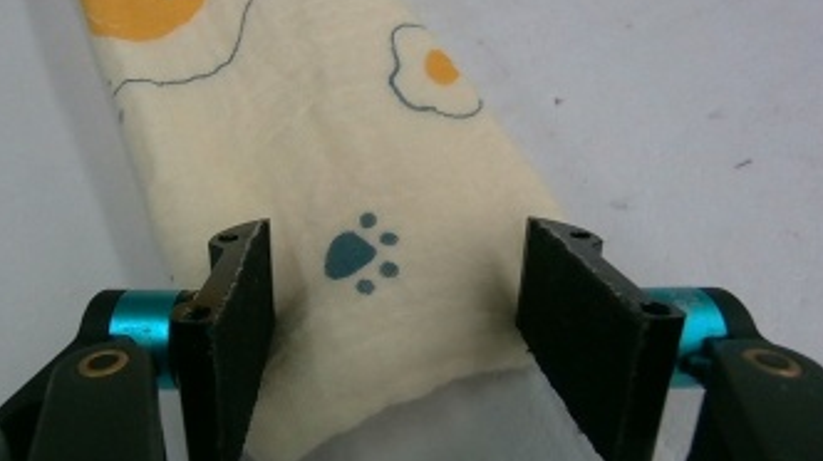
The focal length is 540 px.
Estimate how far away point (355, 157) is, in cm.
11.2
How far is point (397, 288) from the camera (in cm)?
9.6
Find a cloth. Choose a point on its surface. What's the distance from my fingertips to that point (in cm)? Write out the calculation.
Where the fingertips would meet: at (384, 273), depth ≈ 11.2 cm
Cloth: at (308, 122), depth ≈ 12.0 cm
Ahead = object depth − fingertip depth = 12.0 − 11.2 = 0.8 cm
Right of the fingertips ≈ -1.6 cm
Down from the fingertips ≈ -3.3 cm
Distance = √(ahead² + right² + down²) = √(0.8² + (-1.6)² + (-3.3)²) = 3.8 cm
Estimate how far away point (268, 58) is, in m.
0.13
